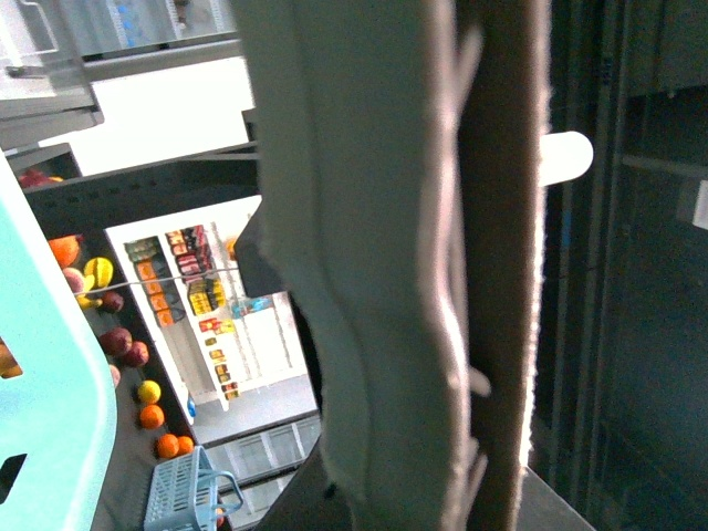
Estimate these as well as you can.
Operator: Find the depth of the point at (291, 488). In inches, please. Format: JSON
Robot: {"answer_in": 2.5}
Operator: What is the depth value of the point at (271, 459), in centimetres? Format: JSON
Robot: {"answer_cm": 6.7}
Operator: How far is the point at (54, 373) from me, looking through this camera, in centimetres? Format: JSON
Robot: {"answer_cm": 20.3}
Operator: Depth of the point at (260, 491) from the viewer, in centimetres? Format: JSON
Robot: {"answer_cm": 6.1}
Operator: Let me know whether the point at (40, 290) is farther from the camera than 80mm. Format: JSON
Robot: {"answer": true}
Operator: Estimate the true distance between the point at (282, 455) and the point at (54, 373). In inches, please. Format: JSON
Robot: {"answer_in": 7.4}
